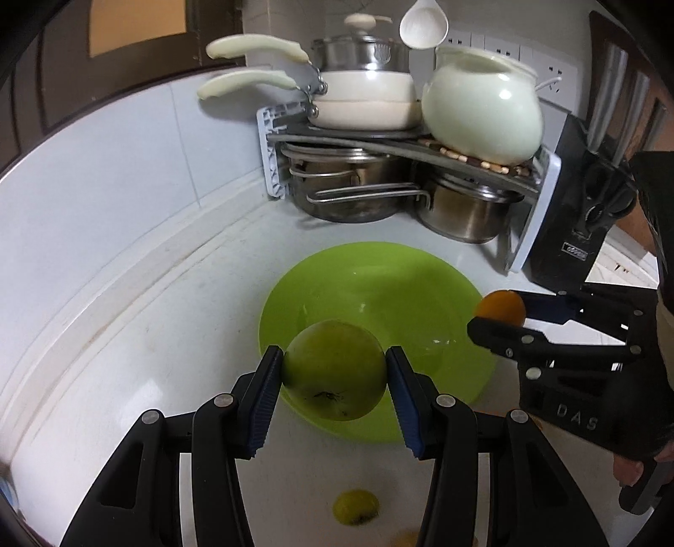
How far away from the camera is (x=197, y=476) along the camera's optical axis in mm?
41

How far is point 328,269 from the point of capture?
282mm

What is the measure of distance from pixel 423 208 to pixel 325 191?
0.491 ft

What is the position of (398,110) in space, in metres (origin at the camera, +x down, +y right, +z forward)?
(-0.222, 0.081, 0.267)

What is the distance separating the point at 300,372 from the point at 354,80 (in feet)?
1.075

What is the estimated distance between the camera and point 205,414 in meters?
0.064

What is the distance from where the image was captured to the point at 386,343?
8.82 inches

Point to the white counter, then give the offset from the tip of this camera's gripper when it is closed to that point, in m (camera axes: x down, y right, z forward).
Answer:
[126, 336], offset (0.028, -0.250, 0.102)

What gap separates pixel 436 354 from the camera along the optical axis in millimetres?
212

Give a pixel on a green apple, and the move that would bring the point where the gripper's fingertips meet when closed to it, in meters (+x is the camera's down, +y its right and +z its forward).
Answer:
(334,370), offset (-0.002, 0.000, -0.035)

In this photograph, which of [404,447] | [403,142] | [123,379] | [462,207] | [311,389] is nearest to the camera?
[311,389]

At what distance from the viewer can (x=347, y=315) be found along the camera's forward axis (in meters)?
0.248

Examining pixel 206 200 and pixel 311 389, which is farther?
pixel 206 200

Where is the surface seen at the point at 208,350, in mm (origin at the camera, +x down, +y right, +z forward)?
(64, -122, 226)

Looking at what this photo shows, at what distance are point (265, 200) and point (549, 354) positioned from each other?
0.445 metres

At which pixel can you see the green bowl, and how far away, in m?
(379, 290), 0.271 m

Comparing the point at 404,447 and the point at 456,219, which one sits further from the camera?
the point at 456,219

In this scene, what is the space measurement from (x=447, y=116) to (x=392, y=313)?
0.705 ft

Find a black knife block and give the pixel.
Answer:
(568, 219)

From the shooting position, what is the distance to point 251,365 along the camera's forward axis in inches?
8.51

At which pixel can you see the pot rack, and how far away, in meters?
(400, 147), 0.258 meters

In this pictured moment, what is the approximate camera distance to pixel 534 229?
21.7 cm
